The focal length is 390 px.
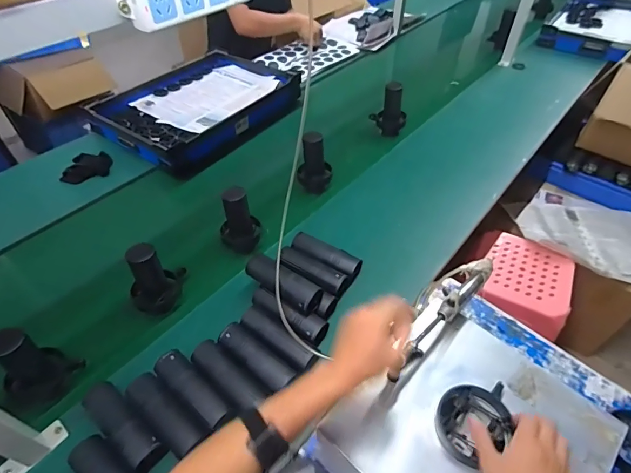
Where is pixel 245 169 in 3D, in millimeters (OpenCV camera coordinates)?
(-217, -206, 1190)

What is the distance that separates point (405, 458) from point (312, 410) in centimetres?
16.4

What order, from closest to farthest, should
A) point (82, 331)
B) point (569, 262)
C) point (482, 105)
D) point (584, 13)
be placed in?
point (82, 331) → point (569, 262) → point (482, 105) → point (584, 13)

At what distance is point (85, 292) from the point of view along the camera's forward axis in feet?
2.866

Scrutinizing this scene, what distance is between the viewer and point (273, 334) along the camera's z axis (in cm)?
71.7

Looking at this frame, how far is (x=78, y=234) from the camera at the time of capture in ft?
3.570

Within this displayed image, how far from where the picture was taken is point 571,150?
1.599 m

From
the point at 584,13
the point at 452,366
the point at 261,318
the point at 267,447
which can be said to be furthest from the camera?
the point at 584,13

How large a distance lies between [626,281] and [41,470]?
63.82 inches

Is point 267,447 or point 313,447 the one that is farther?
point 313,447

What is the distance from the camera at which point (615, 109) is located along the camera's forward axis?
4.740 feet

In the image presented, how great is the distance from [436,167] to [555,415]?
2.389ft

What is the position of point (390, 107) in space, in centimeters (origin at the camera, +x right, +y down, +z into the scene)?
(23.9, -41.3, 124.1)

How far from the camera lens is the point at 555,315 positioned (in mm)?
1144

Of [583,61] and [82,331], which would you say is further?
[583,61]

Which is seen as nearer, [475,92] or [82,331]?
[82,331]

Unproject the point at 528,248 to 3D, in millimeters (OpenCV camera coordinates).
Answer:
(707, 38, 1303)

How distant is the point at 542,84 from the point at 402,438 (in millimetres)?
1569

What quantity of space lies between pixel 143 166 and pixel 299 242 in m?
0.631

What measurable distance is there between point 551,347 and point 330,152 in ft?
2.728

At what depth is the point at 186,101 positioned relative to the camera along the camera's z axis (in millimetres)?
1429

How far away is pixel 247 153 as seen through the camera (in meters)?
1.254

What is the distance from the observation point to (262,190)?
109.2cm
